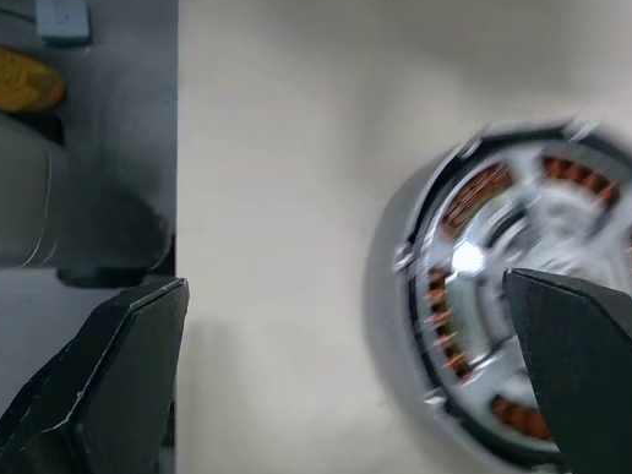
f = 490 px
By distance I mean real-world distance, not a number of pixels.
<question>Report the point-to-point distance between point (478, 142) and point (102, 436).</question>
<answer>121 mm</answer>
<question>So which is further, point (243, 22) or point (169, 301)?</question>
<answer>point (243, 22)</answer>
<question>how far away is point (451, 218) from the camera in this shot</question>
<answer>133 mm</answer>
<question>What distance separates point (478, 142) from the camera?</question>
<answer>141 mm</answer>
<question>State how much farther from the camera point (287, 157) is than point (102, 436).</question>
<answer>80 mm</answer>
